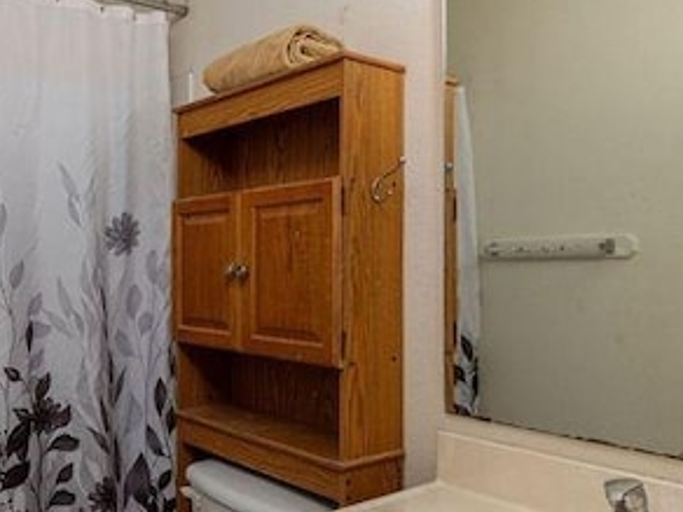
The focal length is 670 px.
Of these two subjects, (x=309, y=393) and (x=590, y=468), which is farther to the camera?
(x=309, y=393)

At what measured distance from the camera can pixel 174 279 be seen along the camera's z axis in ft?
5.82

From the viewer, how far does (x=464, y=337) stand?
4.48 ft

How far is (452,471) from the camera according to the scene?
1331mm

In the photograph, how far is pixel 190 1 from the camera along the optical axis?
6.43 feet

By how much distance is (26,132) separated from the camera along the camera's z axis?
1.60m

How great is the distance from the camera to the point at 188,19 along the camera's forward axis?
1.98m

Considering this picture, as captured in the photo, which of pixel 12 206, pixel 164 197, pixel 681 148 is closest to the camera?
pixel 681 148

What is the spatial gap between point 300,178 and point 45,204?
0.66 metres

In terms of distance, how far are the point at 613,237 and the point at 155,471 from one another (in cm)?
128

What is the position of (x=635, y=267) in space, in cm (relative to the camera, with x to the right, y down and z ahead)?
(46, 2, 122)

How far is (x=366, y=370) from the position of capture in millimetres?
1353

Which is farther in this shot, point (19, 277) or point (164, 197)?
point (164, 197)

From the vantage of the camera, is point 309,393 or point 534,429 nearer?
point 534,429

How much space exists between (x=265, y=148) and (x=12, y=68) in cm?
69

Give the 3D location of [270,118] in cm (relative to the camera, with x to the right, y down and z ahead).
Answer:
(-19, -35, 170)

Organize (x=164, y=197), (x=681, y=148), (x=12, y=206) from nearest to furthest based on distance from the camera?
(x=681, y=148)
(x=12, y=206)
(x=164, y=197)

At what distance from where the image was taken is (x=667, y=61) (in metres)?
1.18

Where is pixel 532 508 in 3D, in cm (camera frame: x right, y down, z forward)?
(31, 43, 123)

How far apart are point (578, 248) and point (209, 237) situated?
83 cm

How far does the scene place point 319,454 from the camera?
4.56 ft

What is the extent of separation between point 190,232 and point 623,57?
1.01 metres

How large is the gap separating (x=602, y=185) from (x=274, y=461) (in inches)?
32.8
